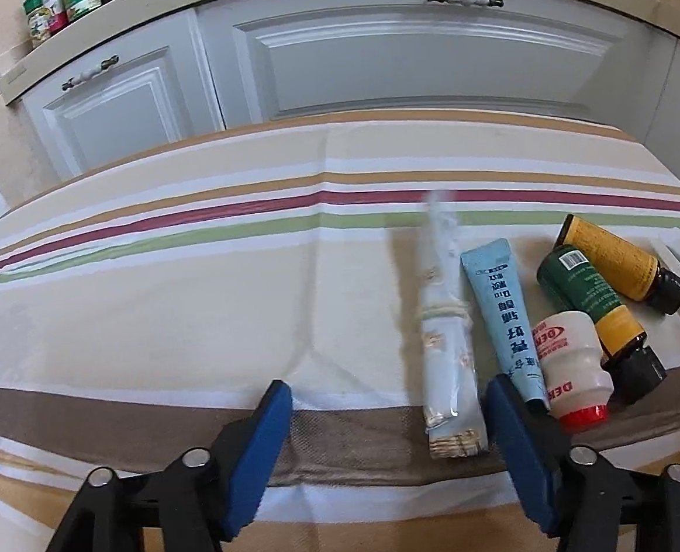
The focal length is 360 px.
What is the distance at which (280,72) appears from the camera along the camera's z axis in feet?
1.62

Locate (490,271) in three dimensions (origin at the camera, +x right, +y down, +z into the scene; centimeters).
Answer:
(5.9, -0.2, 13.2)

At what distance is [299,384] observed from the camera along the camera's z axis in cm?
12.6

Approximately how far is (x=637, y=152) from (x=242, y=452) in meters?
0.35

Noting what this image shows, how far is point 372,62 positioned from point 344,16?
92 millimetres

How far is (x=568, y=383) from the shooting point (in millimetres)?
92

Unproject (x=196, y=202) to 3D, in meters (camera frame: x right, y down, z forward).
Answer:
(-0.093, -0.047, 0.214)

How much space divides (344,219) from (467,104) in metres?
0.50

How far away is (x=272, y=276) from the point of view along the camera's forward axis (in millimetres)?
163

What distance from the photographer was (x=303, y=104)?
21.24 inches

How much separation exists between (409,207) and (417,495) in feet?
0.46

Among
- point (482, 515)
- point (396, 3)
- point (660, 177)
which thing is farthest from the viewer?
point (396, 3)

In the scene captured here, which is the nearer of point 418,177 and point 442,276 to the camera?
point 442,276

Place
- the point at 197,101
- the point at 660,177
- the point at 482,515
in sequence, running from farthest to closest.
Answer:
the point at 197,101 > the point at 660,177 > the point at 482,515

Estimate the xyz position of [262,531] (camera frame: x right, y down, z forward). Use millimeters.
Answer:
(-28, 80, 92)

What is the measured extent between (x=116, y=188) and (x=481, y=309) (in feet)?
0.94

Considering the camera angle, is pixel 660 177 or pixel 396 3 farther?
pixel 396 3

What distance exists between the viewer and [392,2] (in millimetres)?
408

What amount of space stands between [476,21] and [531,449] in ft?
1.94

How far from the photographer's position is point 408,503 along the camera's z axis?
0.307 feet

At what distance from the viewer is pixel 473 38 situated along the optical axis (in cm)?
45.0

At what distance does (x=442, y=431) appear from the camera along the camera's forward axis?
100 millimetres

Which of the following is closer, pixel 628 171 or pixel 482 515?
pixel 482 515
